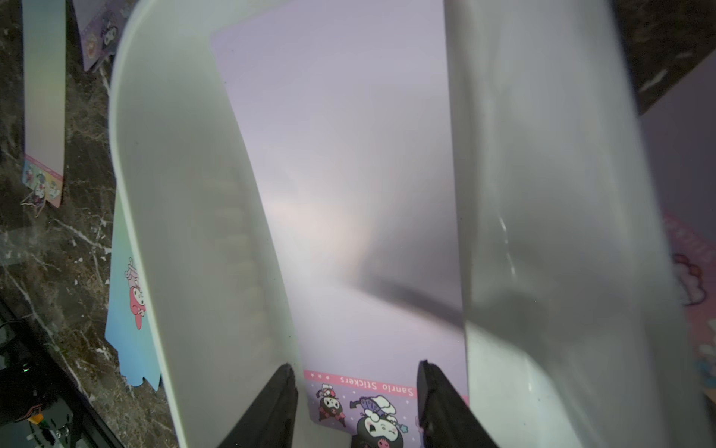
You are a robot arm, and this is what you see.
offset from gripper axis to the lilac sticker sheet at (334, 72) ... 0.009 m to the left and 0.096 m up
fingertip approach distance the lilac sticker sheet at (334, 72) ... 0.051 m
